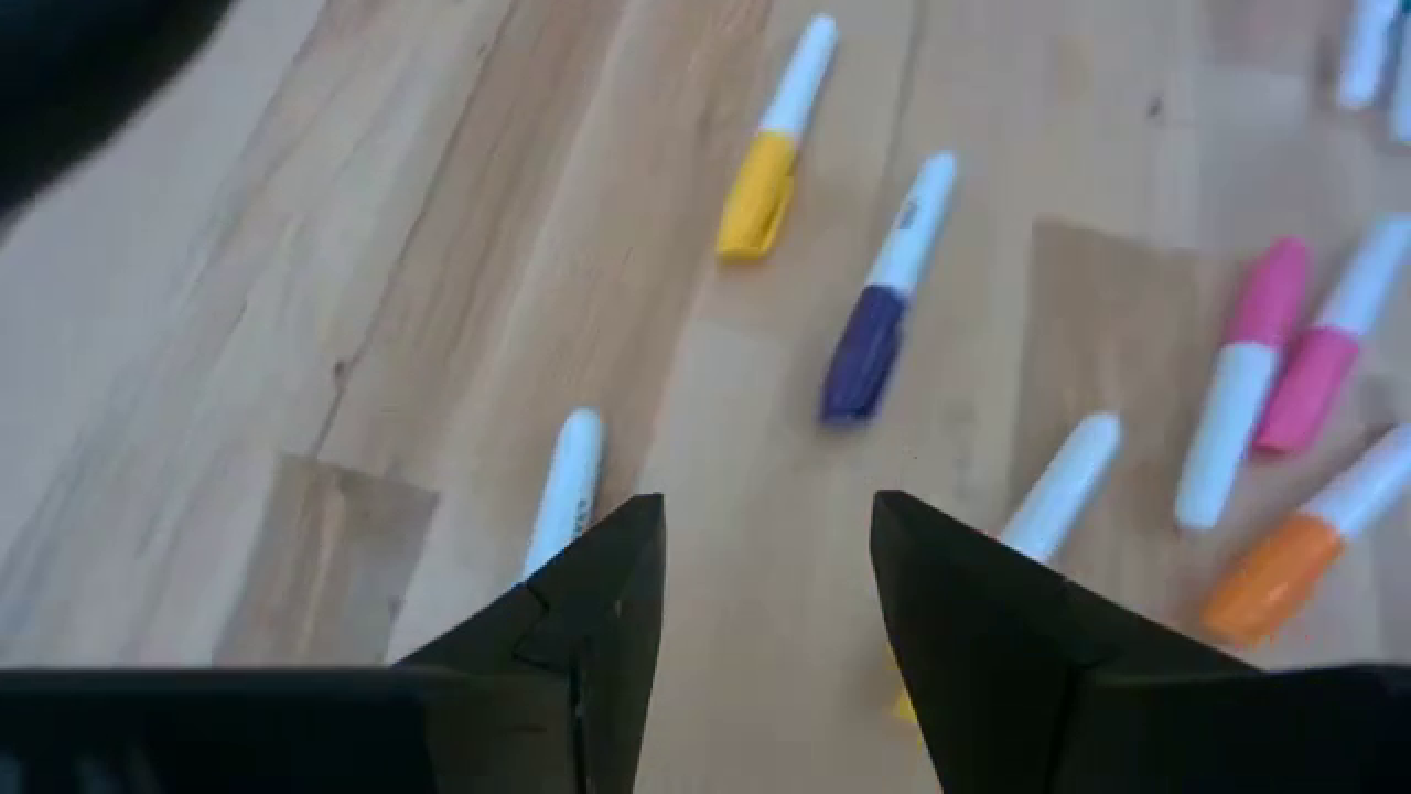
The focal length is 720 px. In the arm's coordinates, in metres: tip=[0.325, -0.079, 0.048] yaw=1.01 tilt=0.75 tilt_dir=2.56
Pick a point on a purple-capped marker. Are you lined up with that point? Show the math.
Purple-capped marker: pixel (869, 345)
Going straight down, the gripper lands at: (750, 587)
Error right in the picture ≈ 0.030 m
Error up in the picture ≈ 0.056 m
Picture right, in the arm's axes = (cos(yaw), sin(yaw)) = (cos(1.01), sin(1.01)) = (0.532, 0.847)
Picture up, in the arm's axes = (-sin(yaw), cos(yaw)) = (-0.847, 0.532)
Move = error right × picture right + error up × picture up = 0.030 × (0.532, 0.847) + 0.056 × (-0.847, 0.532) = (-0.031, 0.055) m
Target = tip + move = (0.325, -0.079) + (-0.031, 0.055) = (0.294, -0.024) m
Length of the move = √((-0.031)² + 0.055²) = 0.063 m
Lined up (within 0.02 m)? 0.063 ≥ 0.02, so no
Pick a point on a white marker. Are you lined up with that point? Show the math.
White marker: pixel (569, 488)
Going straight down, the gripper lands at: (750, 587)
Error right in the picture ≈ -0.040 m
Error up in the picture ≈ 0.020 m
Picture right, in the arm's axes = (cos(yaw), sin(yaw)) = (cos(1.01), sin(1.01)) = (0.532, 0.847)
Picture up, in the arm's axes = (-sin(yaw), cos(yaw)) = (-0.847, 0.532)
Move = error right × picture right + error up × picture up = -0.040 × (0.532, 0.847) + 0.020 × (-0.847, 0.532) = (-0.038, -0.023) m
Target = tip + move = (0.325, -0.079) + (-0.038, -0.023) = (0.287, -0.102) m
Length of the move = √((-0.038)² + (-0.023)²) = 0.044 m
Lined up (within 0.02 m)? 0.044 ≥ 0.02, so no
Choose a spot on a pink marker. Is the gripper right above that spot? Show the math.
Pink marker: pixel (1266, 316)
Going straight down, the gripper lands at: (750, 587)
Error right in the picture ≈ 0.134 m
Error up in the picture ≈ 0.067 m
Picture right, in the arm's axes = (cos(yaw), sin(yaw)) = (cos(1.01), sin(1.01)) = (0.532, 0.847)
Picture up, in the arm's axes = (-sin(yaw), cos(yaw)) = (-0.847, 0.532)
Move = error right × picture right + error up × picture up = 0.134 × (0.532, 0.847) + 0.067 × (-0.847, 0.532) = (0.015, 0.149) m
Target = tip + move = (0.325, -0.079) + (0.015, 0.149) = (0.340, 0.070) m
Length of the move = √(0.015² + 0.149²) = 0.150 m
Lined up (within 0.02 m)? 0.150 ≥ 0.02, so no
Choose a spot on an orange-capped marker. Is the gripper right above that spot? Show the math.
Orange-capped marker: pixel (1262, 594)
Going straight down, the gripper lands at: (750, 587)
Error right in the picture ≈ 0.116 m
Error up in the picture ≈ -0.003 m
Picture right, in the arm's axes = (cos(yaw), sin(yaw)) = (cos(1.01), sin(1.01)) = (0.532, 0.847)
Picture up, in the arm's axes = (-sin(yaw), cos(yaw)) = (-0.847, 0.532)
Move = error right × picture right + error up × picture up = 0.116 × (0.532, 0.847) + (-0.003) × (-0.847, 0.532) = (0.064, 0.097) m
Target = tip + move = (0.325, -0.079) + (0.064, 0.097) = (0.389, 0.018) m
Length of the move = √(0.064² + 0.097²) = 0.116 m
Lined up (within 0.02 m)? 0.116 ≥ 0.02, so no
